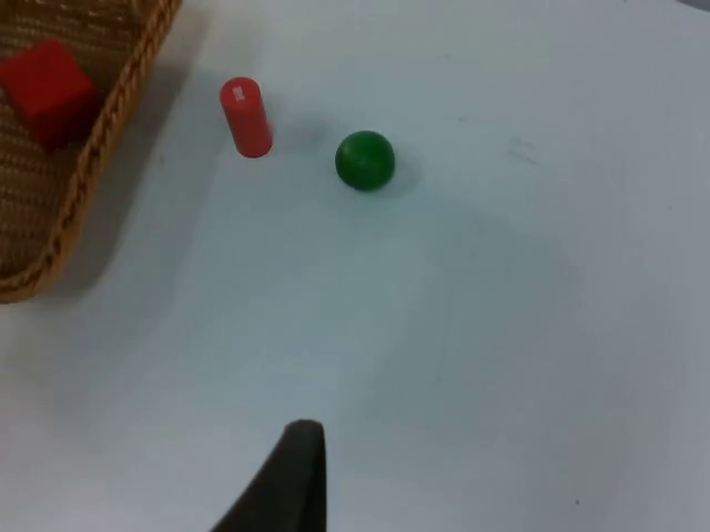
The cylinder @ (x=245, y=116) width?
2.9cm
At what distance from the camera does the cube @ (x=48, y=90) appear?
49.0cm
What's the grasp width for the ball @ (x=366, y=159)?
4.4cm
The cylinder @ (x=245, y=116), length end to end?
6.7cm
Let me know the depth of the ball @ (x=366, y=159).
49.1cm
